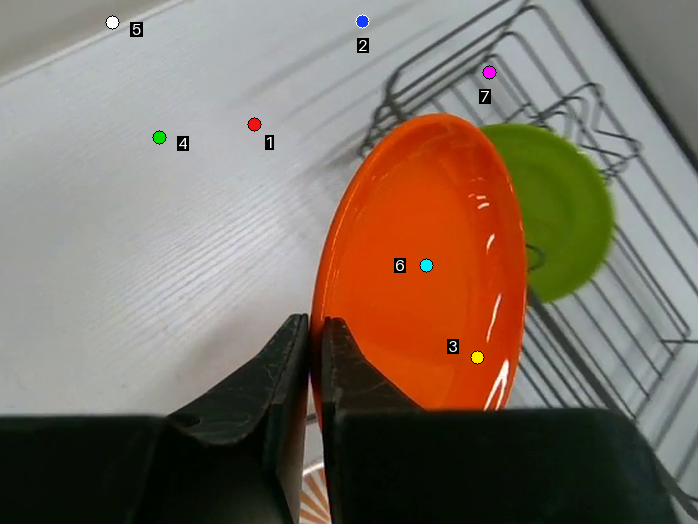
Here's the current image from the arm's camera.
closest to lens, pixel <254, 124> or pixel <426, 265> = pixel <426, 265>
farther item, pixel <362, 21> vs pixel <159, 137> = pixel <362, 21>
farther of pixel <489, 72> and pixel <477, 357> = pixel <489, 72>
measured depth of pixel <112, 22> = 370 mm
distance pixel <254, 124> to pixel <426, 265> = 265 mm
